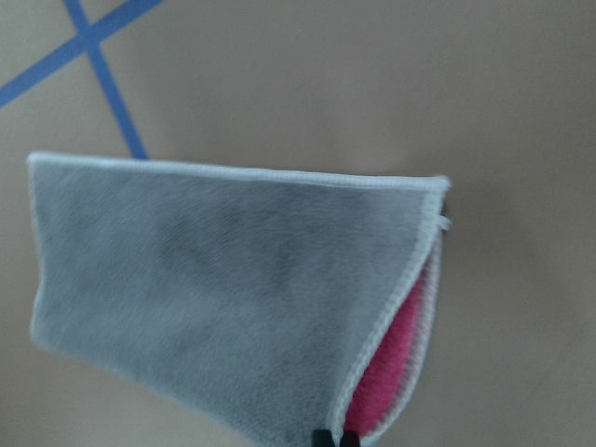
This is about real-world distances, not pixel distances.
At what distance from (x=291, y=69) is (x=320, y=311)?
0.117 m

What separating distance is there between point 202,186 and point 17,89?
0.141m

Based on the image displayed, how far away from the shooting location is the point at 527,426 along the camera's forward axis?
21.2 cm

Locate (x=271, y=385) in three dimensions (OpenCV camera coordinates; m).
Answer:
(-0.013, 0.080, 0.211)

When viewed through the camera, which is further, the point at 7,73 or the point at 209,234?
the point at 7,73

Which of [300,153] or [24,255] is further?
[24,255]

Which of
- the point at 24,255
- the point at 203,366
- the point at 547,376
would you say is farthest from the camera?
the point at 24,255

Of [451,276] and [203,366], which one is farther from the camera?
[203,366]

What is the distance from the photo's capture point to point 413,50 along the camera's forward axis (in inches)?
7.31

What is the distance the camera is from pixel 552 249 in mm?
189

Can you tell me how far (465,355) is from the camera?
0.211 meters

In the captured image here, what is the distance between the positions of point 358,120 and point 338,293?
0.271 feet

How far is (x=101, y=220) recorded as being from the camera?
264 millimetres

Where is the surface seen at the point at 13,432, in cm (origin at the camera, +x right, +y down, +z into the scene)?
(-24.5, 18.1, 36.7)

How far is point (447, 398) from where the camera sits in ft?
0.721

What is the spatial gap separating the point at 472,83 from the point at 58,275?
0.271 m

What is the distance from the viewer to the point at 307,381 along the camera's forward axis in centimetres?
20.1

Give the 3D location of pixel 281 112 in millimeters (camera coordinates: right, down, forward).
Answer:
(-8, -54, 213)

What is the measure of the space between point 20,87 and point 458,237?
0.271 m

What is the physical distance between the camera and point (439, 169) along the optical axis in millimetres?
195

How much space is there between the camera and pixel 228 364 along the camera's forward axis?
22.6 centimetres

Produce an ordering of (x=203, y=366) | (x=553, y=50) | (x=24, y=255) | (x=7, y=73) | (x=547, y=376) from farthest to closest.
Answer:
1. (x=24, y=255)
2. (x=7, y=73)
3. (x=203, y=366)
4. (x=547, y=376)
5. (x=553, y=50)

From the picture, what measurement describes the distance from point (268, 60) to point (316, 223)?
82 millimetres
